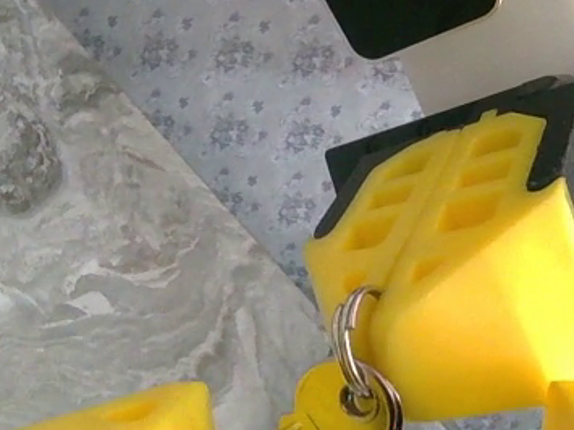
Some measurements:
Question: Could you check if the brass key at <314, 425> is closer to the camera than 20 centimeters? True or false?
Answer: True

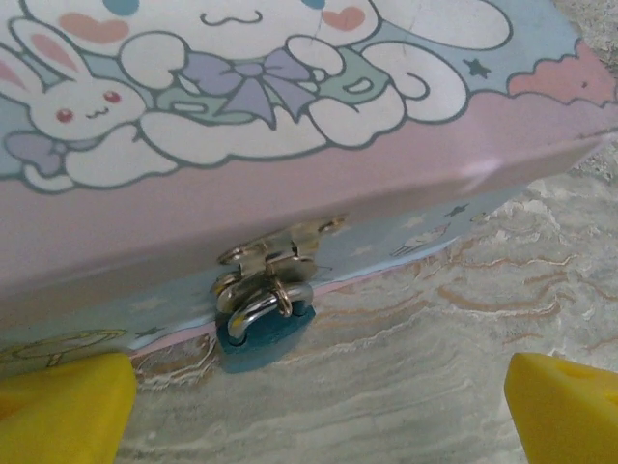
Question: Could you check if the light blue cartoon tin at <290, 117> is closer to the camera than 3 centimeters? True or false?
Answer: False

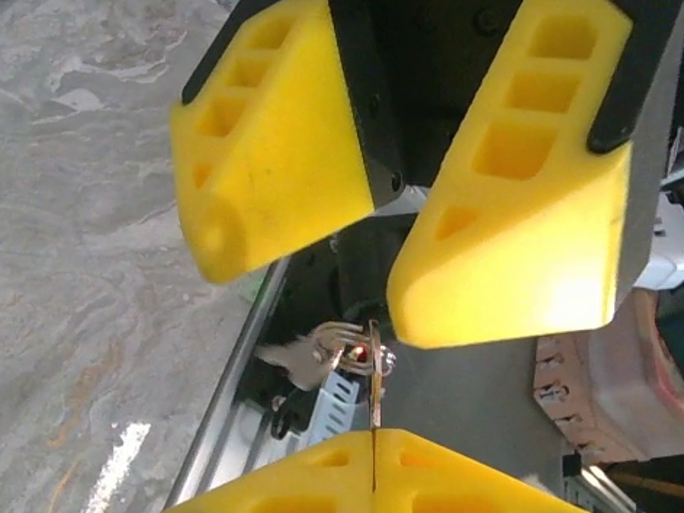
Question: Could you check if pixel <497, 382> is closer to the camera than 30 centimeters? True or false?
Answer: False

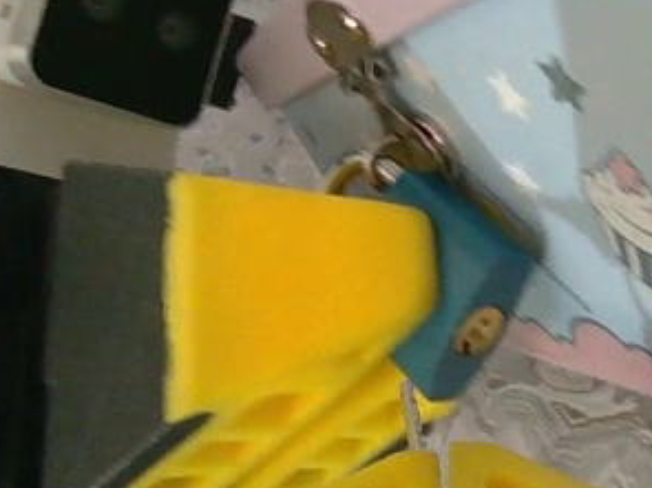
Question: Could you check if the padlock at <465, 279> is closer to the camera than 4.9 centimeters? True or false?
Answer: False

